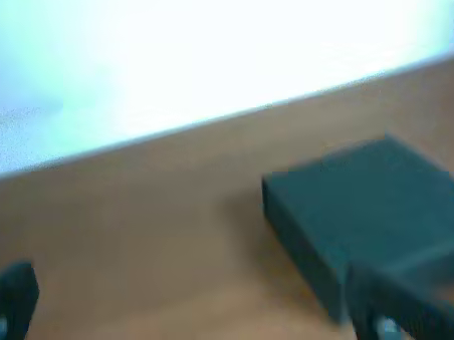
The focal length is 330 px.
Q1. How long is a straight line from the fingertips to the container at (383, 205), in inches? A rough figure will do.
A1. About 14 in.

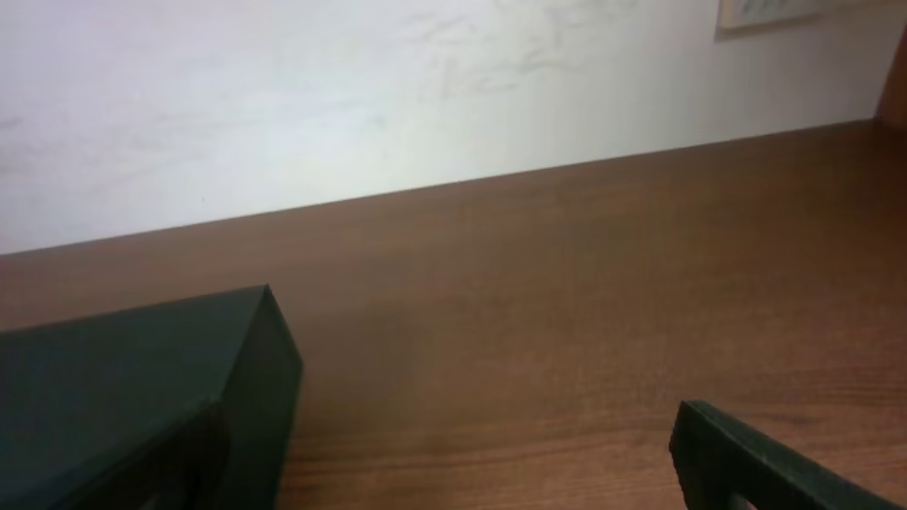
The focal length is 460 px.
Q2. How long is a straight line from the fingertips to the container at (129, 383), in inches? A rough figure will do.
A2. About 9 in.

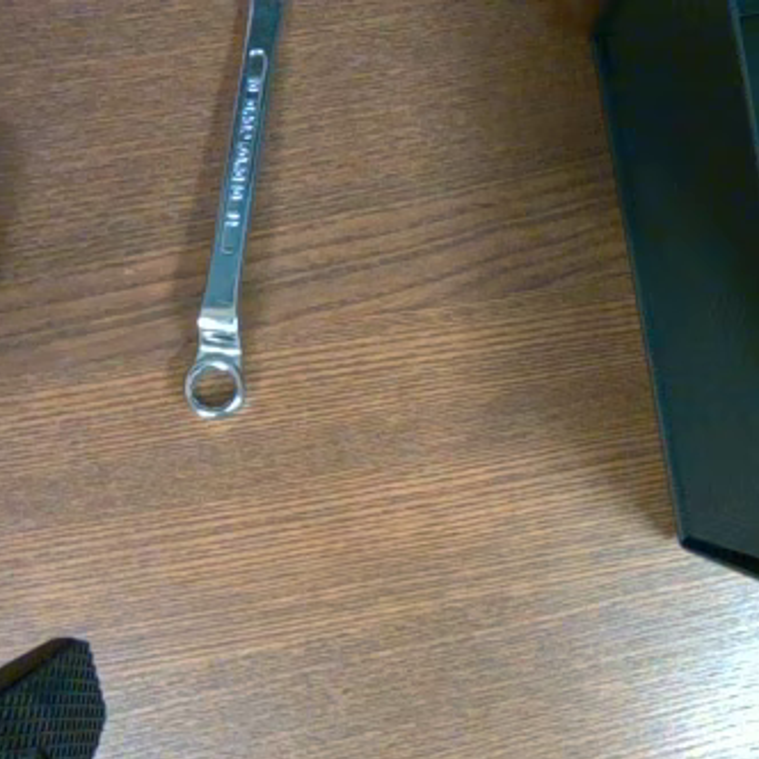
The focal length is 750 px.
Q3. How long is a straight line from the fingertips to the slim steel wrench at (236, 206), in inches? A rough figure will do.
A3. About 7 in.

